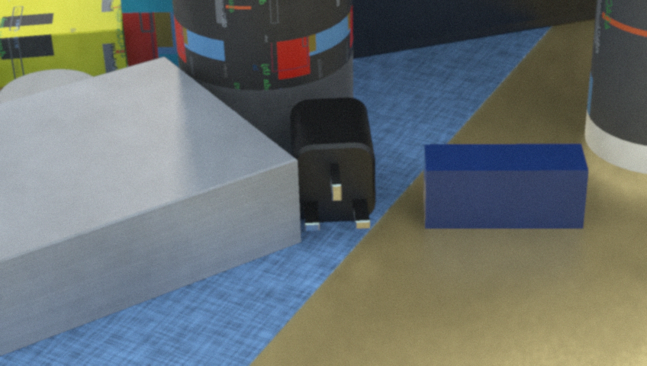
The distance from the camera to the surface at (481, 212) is 56.2 centimeters.
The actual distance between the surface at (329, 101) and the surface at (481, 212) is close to 8.8 centimeters.
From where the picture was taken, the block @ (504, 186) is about 55.5 centimeters away.
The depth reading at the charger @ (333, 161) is 55.4 centimeters.
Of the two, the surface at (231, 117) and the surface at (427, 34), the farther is the surface at (427, 34).
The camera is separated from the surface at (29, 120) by 57.2 centimeters.
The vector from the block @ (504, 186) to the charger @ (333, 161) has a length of 7.6 centimeters.
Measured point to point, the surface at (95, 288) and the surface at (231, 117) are 10.7 centimeters apart.
